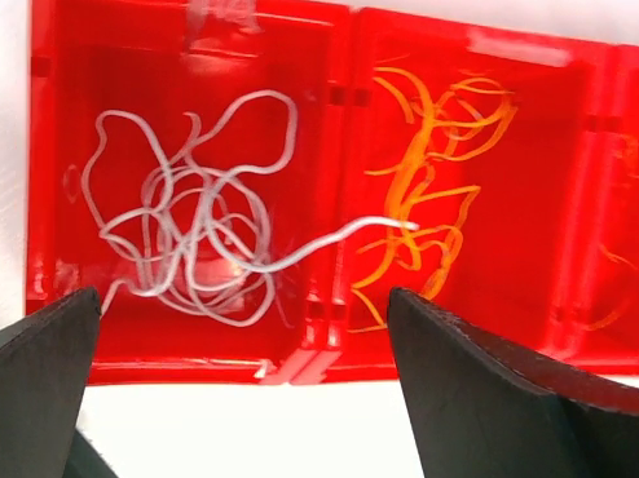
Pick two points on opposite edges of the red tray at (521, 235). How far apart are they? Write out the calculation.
True span ≈ 17.1 cm
Opposite edges: (341, 380), (348, 9)
Apparent span = √((348 - 341)² + (380 - 9)²) = 371 px
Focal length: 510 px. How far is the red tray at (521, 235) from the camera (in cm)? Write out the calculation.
Depth = focal length · true span / apparent span = 510 · 17.1 / 371 = 23.5 cm
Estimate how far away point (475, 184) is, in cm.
28.4
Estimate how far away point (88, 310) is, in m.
0.138
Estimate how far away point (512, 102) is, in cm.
25.5
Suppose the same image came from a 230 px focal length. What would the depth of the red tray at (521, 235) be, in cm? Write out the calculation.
Depth = focal length · true span / apparent span = 230 · 17.1 / 371 = 10.6 cm
